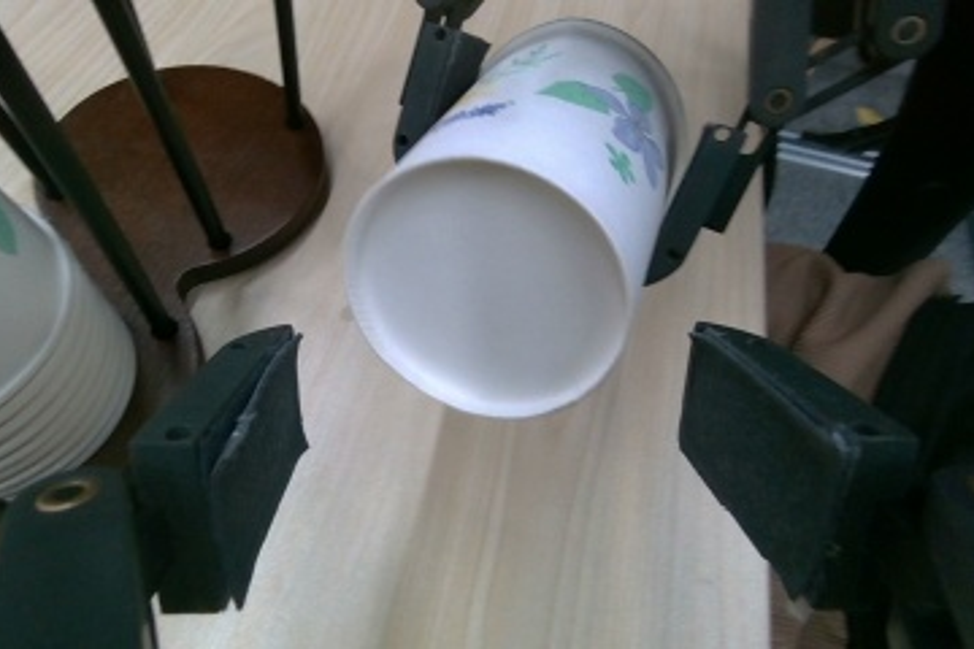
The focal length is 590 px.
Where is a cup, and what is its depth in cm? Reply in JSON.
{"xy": [504, 225], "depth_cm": 9.8}
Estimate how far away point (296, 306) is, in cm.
20.9
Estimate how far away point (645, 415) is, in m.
0.198
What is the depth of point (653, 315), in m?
0.219
